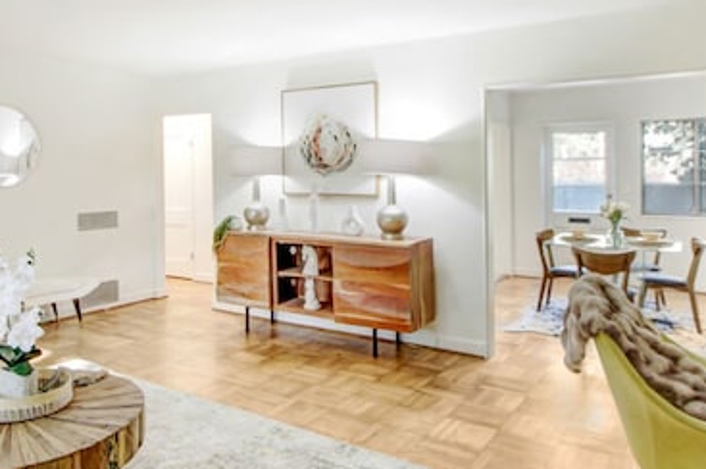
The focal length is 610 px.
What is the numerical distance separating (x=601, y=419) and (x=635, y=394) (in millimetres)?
1349

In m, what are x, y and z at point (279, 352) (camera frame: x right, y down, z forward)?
(-0.57, 0.90, 4.66)

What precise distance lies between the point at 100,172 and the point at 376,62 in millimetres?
2835

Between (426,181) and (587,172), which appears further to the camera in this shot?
(587,172)

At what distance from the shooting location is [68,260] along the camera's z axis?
17.7 ft

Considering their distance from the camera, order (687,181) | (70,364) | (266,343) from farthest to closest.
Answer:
1. (687,181)
2. (266,343)
3. (70,364)

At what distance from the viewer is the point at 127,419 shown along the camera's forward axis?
2.19 meters

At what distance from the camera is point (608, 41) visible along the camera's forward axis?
419cm

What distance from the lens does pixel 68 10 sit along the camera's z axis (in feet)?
11.9

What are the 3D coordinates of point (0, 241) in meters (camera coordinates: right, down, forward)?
(-2.98, 0.06, 4.80)

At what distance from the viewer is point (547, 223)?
8.06 m

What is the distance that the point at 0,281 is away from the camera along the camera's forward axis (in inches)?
84.3

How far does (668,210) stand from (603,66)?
12.7ft

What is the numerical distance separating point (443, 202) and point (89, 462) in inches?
132

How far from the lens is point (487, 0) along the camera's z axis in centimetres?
374

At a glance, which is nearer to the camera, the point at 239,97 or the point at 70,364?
the point at 70,364

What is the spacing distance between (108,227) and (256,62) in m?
2.18

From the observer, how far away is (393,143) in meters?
4.65

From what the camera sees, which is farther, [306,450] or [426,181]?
[426,181]

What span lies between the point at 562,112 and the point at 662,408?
609 centimetres

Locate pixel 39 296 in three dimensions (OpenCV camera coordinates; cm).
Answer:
(-243, 49, 445)

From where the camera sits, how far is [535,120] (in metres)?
8.03

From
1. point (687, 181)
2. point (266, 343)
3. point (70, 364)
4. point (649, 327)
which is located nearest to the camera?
point (649, 327)
